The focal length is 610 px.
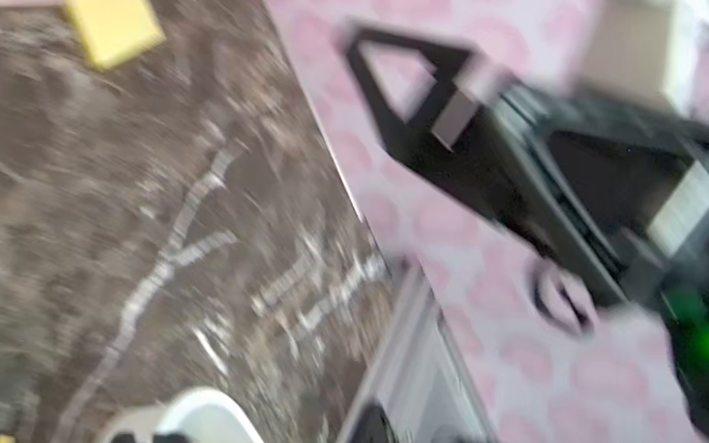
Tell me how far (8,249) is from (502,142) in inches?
10.16

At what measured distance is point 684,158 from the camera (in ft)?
0.855

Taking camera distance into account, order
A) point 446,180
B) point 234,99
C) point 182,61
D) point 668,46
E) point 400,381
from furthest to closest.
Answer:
point 400,381, point 234,99, point 182,61, point 446,180, point 668,46

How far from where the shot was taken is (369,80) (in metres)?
0.312

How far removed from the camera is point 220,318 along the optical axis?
477mm

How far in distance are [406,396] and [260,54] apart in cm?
36.4

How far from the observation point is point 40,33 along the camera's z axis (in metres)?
0.360

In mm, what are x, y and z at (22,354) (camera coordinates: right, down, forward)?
(-181, 72, 318)

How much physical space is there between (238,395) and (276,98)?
0.890ft

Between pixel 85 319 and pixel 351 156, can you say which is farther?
pixel 351 156

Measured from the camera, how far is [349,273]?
67.3 cm

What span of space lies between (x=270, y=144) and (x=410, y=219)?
268 mm

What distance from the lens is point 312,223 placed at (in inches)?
24.77

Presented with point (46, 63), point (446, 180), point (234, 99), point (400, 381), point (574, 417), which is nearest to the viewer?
point (446, 180)

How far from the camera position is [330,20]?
72.1 cm

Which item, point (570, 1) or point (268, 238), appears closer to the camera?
point (268, 238)

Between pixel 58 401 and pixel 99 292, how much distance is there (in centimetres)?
6.6

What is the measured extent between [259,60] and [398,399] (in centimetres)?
35.2

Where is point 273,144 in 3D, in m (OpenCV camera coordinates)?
(-0.077, -0.068, 0.593)

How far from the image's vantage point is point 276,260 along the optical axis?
1.840ft

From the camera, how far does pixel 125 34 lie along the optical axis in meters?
0.423

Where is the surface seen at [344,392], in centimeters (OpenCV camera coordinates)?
(-1.7, 14.3, 61.7)

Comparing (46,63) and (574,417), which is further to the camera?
(574,417)
